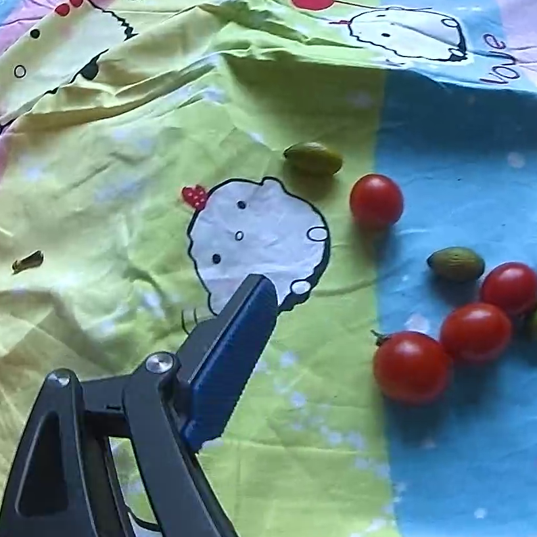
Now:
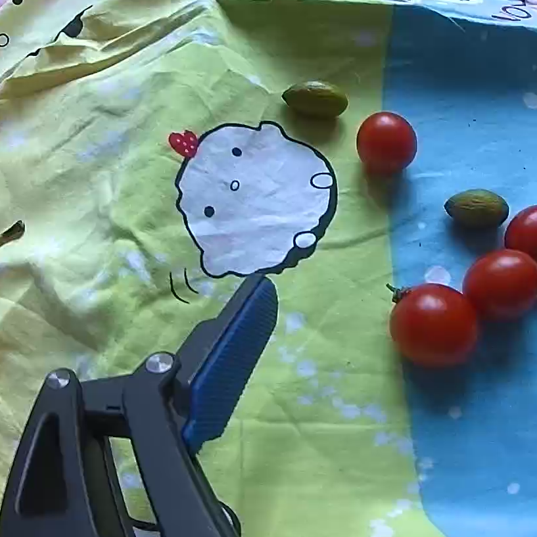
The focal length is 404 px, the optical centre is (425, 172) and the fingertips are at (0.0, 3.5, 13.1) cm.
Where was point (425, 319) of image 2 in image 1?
[404, 362]
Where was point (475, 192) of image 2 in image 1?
[455, 249]
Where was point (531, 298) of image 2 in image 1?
[501, 346]
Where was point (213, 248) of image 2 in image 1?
[220, 291]
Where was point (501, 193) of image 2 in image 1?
[479, 250]
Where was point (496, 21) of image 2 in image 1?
[484, 84]
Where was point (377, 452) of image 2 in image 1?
[357, 475]
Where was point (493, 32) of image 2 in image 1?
[481, 95]
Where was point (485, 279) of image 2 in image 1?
[459, 328]
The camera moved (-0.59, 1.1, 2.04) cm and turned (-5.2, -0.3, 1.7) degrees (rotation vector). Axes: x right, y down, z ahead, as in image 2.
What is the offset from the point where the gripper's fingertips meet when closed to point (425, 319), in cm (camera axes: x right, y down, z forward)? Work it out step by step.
Same point in image 1: (404, 362)
Lens distortion: too large to triangulate
Depth by eye ≈ 13.3 cm
Right of the camera ≈ 0.0 cm
Down from the camera ≈ 5.1 cm
Offset = (right, down, depth) - fingertips = (0.0, 5.1, 13.3) - (0.0, 3.5, 13.1) = (0.0, 1.6, 0.2) cm
Between the fingers? maybe
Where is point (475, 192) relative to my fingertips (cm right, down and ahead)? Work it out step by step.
Same point in image 1: (455, 249)
Lens distortion: small
With the camera's turn undone = (455, 249) rotated by (5.2, 0.3, -1.7) degrees = (458, 211)
Shift in y = 211 - 192 = 19 px
Pixels from centre = 211 - 172 = 39 px
Depth = (focal length · move down - pixels from centre · move ahead) / shift = (404 · 1.1 - 39 · 2.04) / 19 = (444.4 - 79.56) / 19 = 364.84 / 19 = 19.2 cm
Right of the camera = (x - centre x) · depth / focal length = (475 - 425) · 19.2 / 404 = 2.4 cm
Down from the camera = (y - centre y) · depth / focal length = (192 - 172) · 19.2 / 404 = 1.0 cm
Offset = (right, down, depth) - fingertips = (2.4, 1.0, 19.2) - (0.0, 3.5, 13.1) = (2.4, -2.5, 6.1) cm
Between the fingers? no
